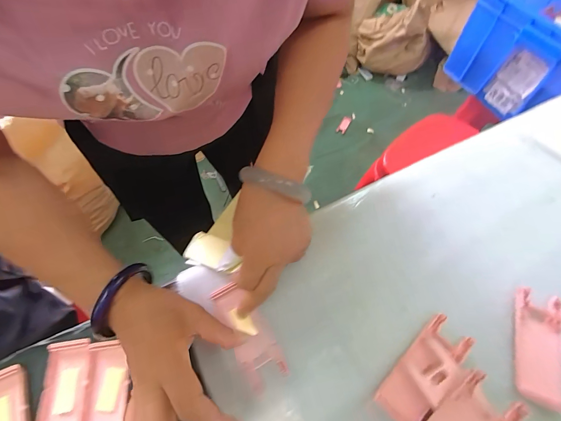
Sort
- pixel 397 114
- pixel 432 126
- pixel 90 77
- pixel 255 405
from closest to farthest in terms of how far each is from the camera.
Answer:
1. pixel 90 77
2. pixel 255 405
3. pixel 432 126
4. pixel 397 114

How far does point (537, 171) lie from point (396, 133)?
1.041 metres

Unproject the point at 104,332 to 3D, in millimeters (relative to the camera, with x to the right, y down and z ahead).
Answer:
(-155, 108, 254)

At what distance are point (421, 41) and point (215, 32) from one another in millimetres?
1579

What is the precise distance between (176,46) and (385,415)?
0.354m

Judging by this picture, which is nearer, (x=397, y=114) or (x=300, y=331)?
(x=300, y=331)

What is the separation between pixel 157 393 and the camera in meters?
0.214

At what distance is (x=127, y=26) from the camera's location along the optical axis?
204mm

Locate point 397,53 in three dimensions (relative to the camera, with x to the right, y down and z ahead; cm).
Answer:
(59.9, -80.5, 146.2)

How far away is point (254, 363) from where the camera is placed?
10.82 inches

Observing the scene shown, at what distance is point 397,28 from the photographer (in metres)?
1.349

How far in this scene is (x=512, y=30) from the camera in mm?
662

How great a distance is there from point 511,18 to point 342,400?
2.843 ft

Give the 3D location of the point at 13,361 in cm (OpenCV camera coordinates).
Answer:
(-26.3, 14.9, 28.4)

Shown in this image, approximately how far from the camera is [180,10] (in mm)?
207

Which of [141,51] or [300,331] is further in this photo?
[300,331]

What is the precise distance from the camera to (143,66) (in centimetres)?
22.9

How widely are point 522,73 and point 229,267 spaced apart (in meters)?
0.850

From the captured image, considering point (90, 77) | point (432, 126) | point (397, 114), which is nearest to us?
point (90, 77)

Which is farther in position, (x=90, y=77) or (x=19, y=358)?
(x=19, y=358)

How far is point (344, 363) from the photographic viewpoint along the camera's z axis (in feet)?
0.913

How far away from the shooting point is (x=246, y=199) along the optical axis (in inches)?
10.69

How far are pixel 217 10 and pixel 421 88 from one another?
1563 mm
